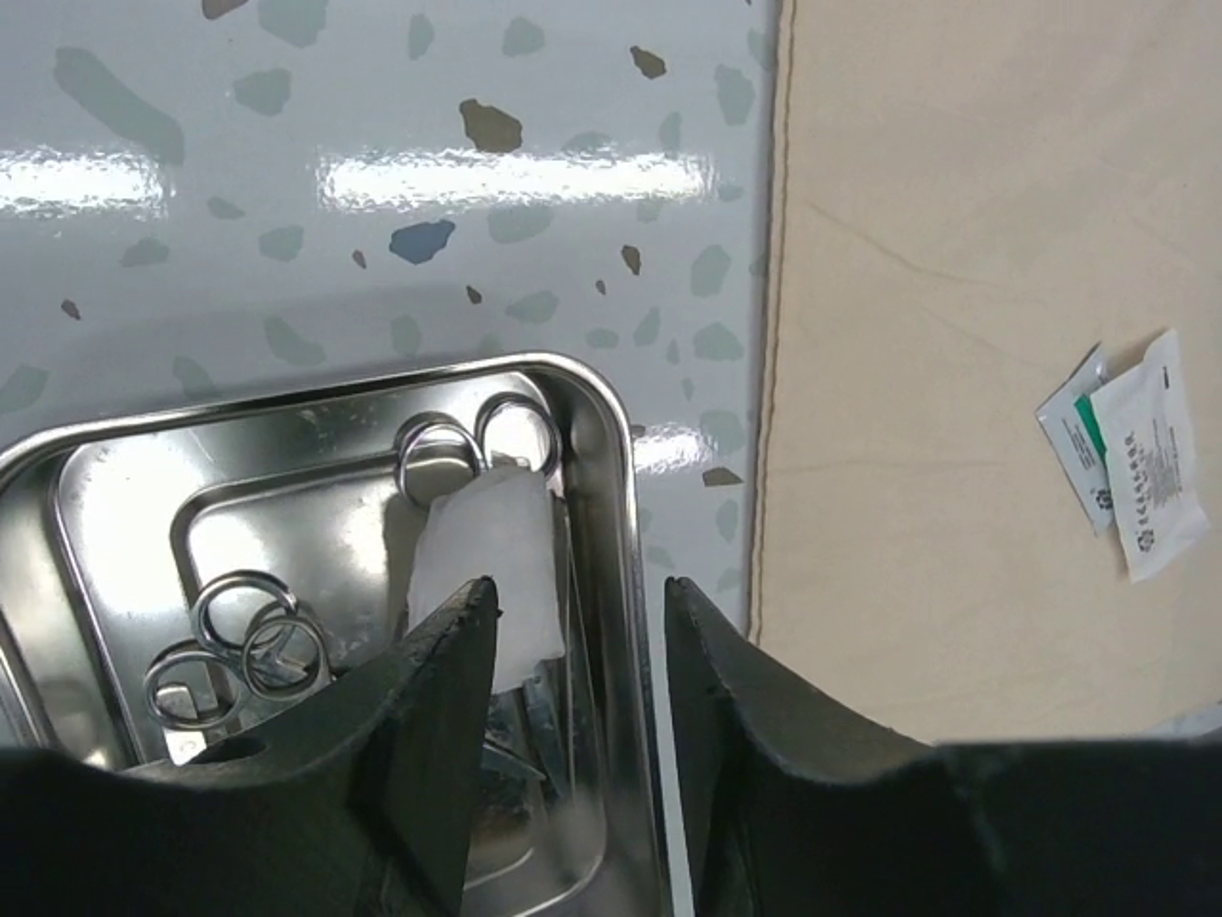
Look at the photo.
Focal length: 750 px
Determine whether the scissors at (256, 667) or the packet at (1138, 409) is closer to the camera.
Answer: the scissors
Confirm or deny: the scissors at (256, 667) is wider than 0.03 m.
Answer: yep
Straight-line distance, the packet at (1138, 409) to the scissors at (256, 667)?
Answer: 39.2 cm
